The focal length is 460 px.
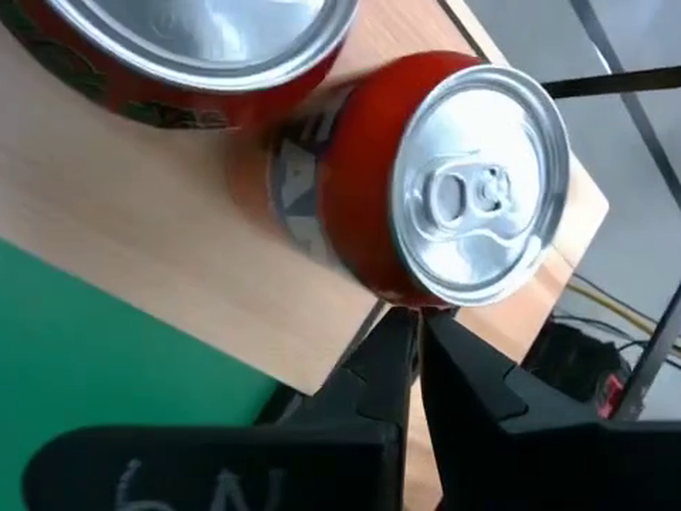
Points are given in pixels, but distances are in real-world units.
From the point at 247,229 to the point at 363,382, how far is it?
0.489 feet

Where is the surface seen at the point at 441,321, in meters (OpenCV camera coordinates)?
(0.021, 0.013, 0.093)

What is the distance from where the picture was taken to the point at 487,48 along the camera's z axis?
289 millimetres

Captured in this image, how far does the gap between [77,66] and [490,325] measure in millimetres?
329

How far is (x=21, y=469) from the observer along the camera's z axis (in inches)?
9.04

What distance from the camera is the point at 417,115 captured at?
96 mm

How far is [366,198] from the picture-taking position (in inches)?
4.02

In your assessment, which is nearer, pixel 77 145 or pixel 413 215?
pixel 413 215

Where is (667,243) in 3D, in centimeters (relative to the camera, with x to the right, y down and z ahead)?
(147.2, -5.4, 194.3)

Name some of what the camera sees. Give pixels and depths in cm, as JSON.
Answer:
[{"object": "board", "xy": [141, 226], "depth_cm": 18.9}]

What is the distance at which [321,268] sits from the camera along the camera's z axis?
0.229m

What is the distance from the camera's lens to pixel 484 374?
0.229 feet

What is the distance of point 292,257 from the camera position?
0.221m

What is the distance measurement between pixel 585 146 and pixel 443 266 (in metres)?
1.741

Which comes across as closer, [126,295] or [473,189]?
[473,189]

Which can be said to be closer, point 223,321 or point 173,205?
point 173,205

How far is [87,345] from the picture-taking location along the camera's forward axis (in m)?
0.231

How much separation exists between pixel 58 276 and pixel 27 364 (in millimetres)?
43
